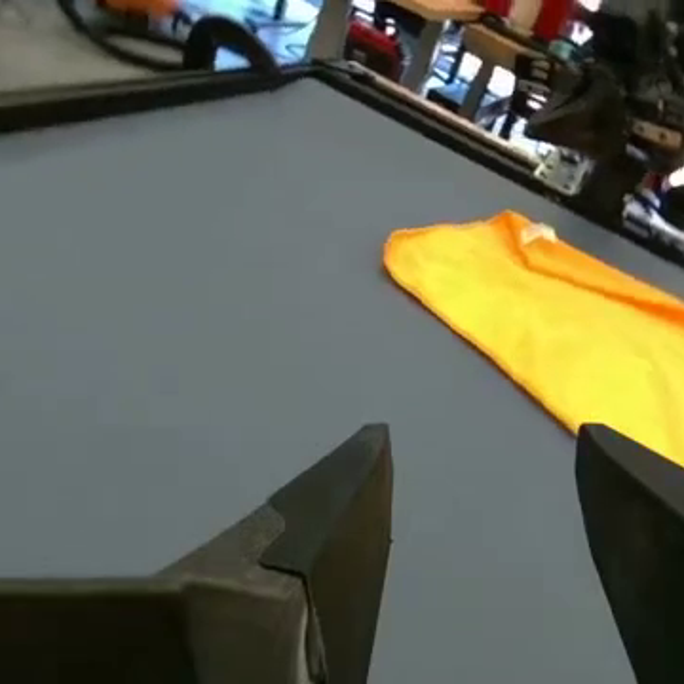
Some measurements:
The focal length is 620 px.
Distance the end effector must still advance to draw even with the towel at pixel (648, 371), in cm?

~30.5 cm

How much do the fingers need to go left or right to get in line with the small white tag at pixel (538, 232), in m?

0.083 m right

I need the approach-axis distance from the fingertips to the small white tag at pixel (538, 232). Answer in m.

~0.433 m

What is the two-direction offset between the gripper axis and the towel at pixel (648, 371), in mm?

144 mm right, then 108 mm down

